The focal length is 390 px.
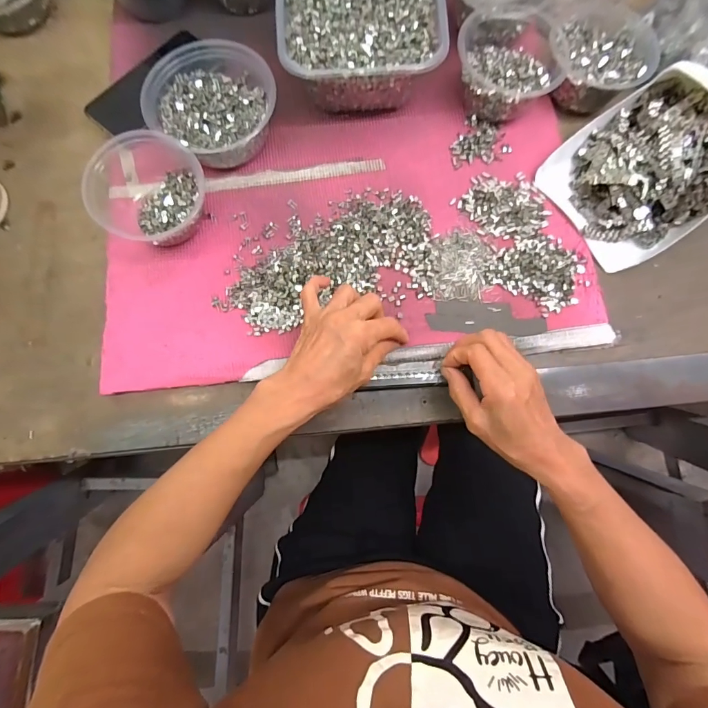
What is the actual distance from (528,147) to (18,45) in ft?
2.13

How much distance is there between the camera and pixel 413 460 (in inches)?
24.92

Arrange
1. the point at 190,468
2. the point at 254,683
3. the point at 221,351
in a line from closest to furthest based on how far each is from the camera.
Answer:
the point at 254,683 → the point at 190,468 → the point at 221,351

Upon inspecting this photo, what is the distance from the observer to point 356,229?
16.78 inches

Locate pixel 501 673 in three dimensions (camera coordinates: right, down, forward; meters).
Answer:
(0.103, 0.222, 0.274)

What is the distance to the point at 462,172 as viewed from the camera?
448 mm

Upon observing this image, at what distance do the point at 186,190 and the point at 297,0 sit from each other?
0.776ft

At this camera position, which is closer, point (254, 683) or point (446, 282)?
point (254, 683)

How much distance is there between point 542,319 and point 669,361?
134 millimetres

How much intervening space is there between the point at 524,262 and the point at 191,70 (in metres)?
0.42

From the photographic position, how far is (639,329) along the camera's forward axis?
42.1 cm

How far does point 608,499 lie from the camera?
12.59 inches

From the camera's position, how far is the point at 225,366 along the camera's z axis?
15.87 inches

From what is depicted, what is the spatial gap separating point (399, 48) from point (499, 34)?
0.14 m

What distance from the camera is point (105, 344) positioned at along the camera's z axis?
40.9 cm

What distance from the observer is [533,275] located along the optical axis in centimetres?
41.3

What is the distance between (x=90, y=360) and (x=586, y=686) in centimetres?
50.9

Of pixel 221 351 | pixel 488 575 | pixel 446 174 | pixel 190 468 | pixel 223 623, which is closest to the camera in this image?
pixel 190 468

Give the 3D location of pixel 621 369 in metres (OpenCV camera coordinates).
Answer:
(0.273, 0.016, 0.402)

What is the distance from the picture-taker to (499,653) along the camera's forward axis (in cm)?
28.6

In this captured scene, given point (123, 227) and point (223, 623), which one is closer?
point (123, 227)

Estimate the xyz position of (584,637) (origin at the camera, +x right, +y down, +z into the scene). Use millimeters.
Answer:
(350, 431, 597)
